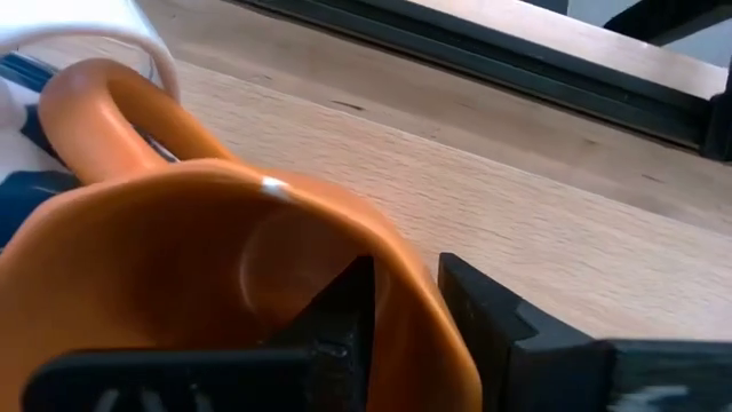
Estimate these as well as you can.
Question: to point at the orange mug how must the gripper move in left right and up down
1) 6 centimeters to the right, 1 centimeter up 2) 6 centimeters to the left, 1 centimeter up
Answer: 2)

